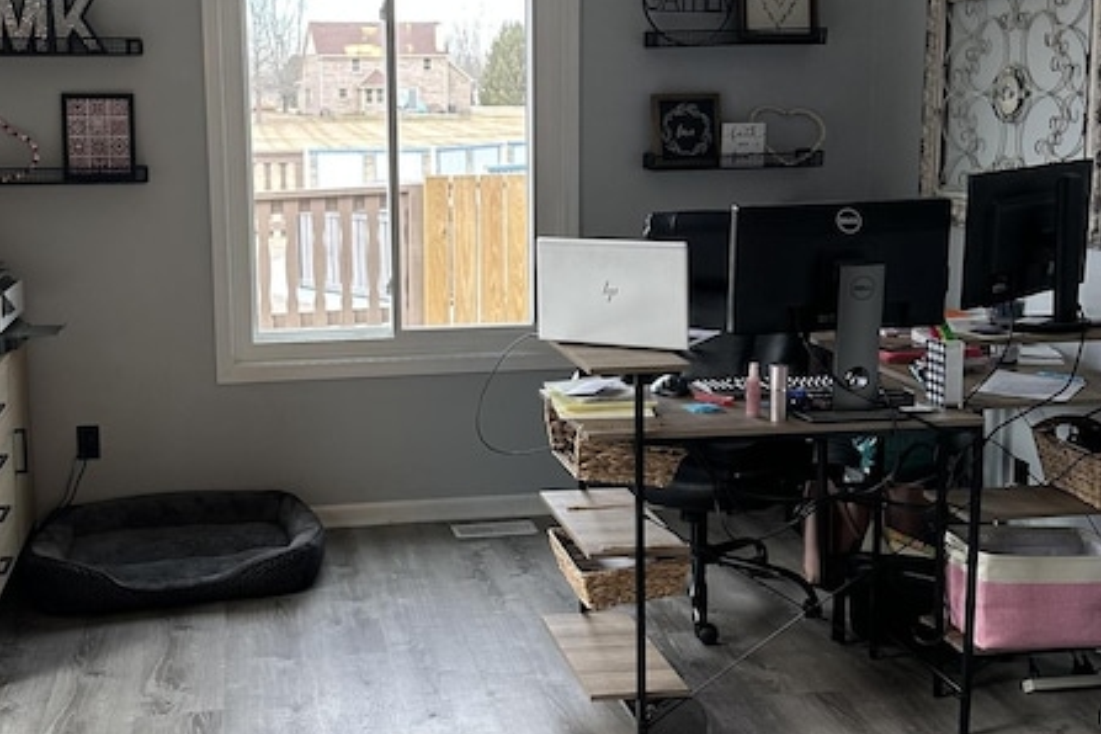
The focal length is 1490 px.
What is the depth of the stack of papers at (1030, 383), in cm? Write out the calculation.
Endpoints: (978, 385), (1084, 386)
Real span ≈ 28.2 cm
Apparent span = √((1084 - 978)² + (386 - 385)²) = 106 px
Depth = focal length × real span / apparent span = 1490 × 28.2 / 106 = 396.4 cm
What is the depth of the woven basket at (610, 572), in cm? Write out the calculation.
Endpoints: (550, 552), (688, 577)
Real span ≈ 35.4 cm
Apparent span = √((688 - 550)² + (577 - 552)²) = 140 px
Depth = focal length × real span / apparent span = 1490 × 35.4 / 140 = 376.8 cm
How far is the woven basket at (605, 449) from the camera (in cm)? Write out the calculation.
Endpoints: (544, 433), (681, 459)
Real span ≈ 34.4 cm
Apparent span = √((681 - 544)² + (459 - 433)²) = 139 px
Depth = focal length × real span / apparent span = 1490 × 34.4 / 139 = 368.7 cm
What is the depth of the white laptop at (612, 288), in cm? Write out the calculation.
Endpoints: (536, 295), (688, 295)
Real span ≈ 37.8 cm
Apparent span = 688 - 536 = 152 px
Depth = focal length × real span / apparent span = 1490 × 37.8 / 152 = 370.5 cm
